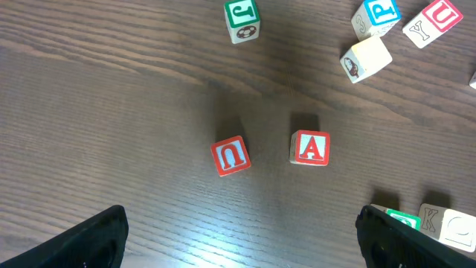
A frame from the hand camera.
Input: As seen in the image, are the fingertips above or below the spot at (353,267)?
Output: Above
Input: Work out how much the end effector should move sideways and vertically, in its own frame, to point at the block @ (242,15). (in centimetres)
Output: right: 0.3; up: 7.3
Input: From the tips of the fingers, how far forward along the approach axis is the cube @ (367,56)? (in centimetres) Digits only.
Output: 16.6
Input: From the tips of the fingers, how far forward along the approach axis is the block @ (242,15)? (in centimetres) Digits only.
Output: 19.3
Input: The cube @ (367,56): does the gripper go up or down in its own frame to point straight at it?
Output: up
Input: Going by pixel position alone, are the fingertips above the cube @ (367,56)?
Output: Nope
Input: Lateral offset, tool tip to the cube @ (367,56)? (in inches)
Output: right: 4.8
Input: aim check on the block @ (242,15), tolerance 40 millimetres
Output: Nope
